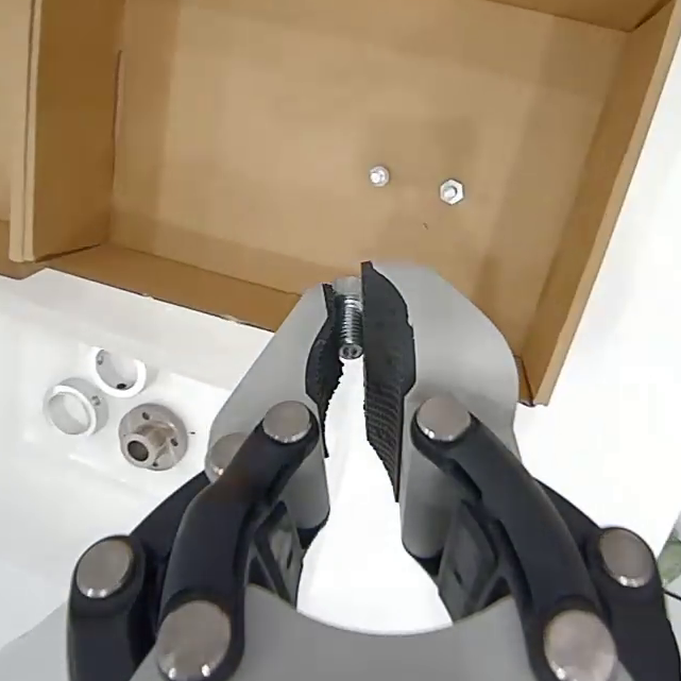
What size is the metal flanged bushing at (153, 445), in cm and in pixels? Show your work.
Real size ~ 5.0 cm
Endpoints: (153, 403), (153, 470)
Size in the image = 470 - 403 = 67 px
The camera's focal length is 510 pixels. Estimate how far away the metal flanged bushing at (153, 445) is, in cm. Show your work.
Distance from the camera = focal length * real size / size in the image = 510 * 5.0 / 67 = 38.1 cm
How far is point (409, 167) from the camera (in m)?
0.32
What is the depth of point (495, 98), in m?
0.30
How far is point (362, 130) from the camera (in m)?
0.32
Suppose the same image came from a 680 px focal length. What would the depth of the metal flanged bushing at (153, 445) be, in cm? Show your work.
Distance from the camera = focal length * real size / size in the image = 680 * 5.0 / 67 = 50.7 cm
